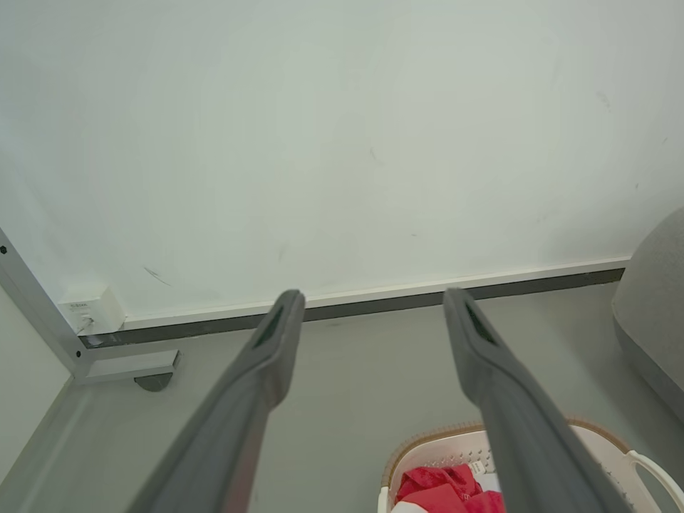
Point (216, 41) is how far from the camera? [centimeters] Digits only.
54.6
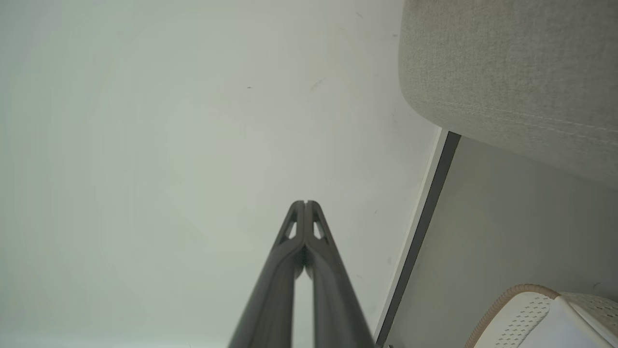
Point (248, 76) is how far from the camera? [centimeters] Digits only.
56.8
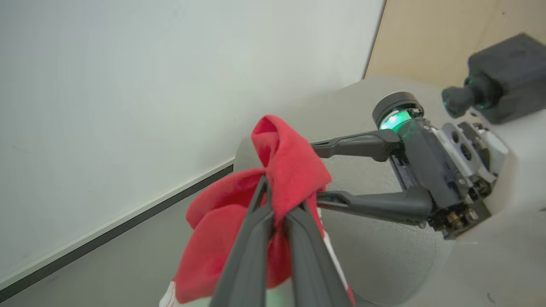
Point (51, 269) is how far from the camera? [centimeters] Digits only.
54.2
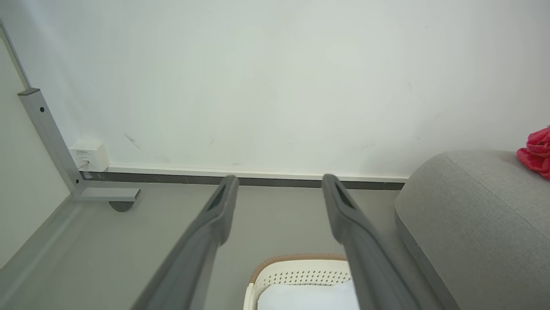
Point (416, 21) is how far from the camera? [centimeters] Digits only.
57.0
